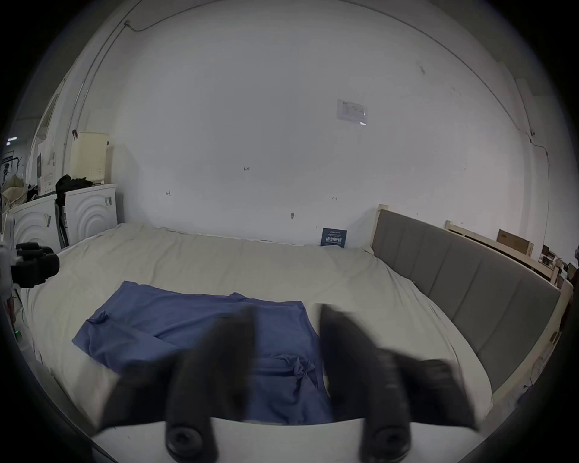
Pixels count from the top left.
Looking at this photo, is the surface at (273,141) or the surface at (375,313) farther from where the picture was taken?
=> the surface at (273,141)
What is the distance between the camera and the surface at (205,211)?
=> 45.0 inches
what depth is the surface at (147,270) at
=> 20.9 inches
